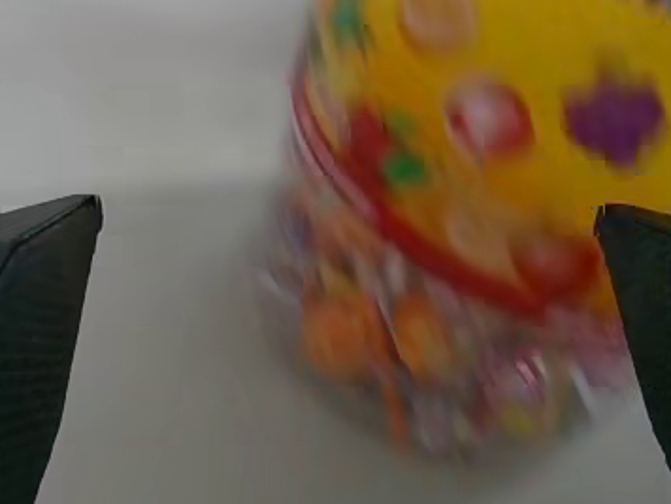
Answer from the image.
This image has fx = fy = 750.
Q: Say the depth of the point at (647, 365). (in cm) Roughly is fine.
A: 9 cm
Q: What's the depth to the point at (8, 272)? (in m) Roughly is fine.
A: 0.07 m
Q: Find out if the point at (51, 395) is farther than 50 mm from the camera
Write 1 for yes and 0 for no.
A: 1
